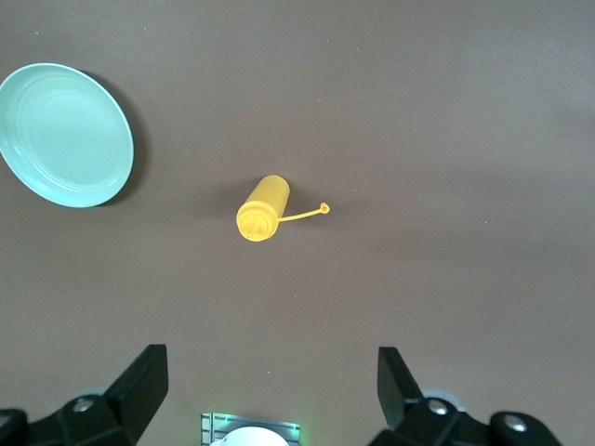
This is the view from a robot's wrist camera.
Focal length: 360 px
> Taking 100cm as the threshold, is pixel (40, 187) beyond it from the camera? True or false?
false
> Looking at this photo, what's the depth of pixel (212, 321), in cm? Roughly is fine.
The camera is 63cm from pixel (212, 321).
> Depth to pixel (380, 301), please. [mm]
It's roughly 589mm from the lens.
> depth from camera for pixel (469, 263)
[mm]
I'd say 555mm.
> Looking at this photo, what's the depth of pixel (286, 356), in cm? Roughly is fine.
Pixel (286, 356) sits about 64cm away.
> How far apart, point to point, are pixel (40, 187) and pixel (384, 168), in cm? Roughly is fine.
roughly 51cm
